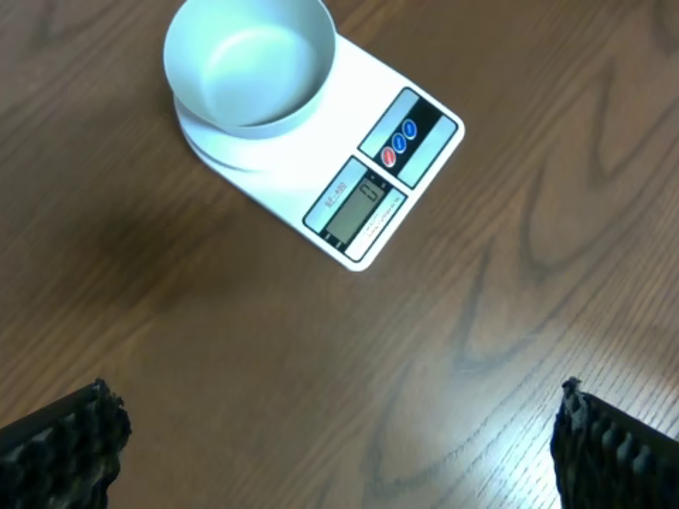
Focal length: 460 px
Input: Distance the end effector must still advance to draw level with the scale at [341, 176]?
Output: ~28.2cm
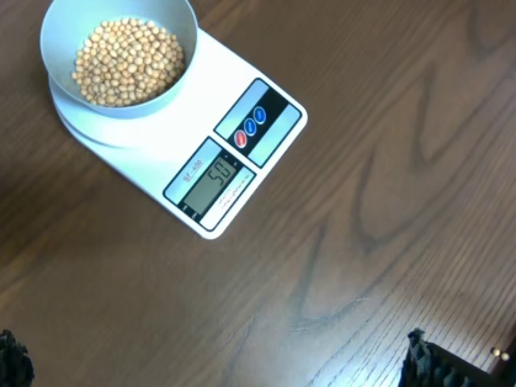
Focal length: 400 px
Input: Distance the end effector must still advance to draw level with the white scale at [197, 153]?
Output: ~27.4cm
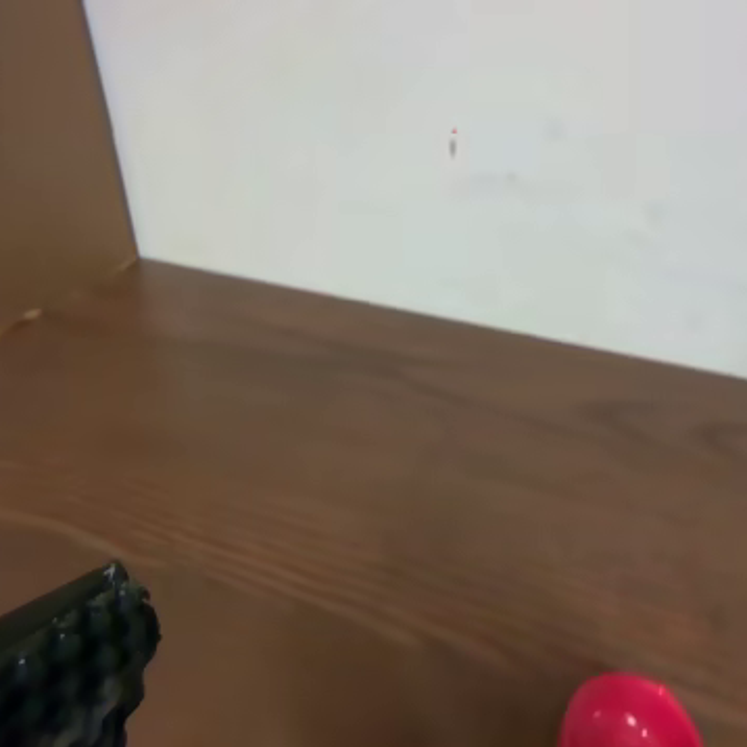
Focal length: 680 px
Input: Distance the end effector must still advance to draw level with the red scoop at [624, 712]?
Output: ~15.1cm
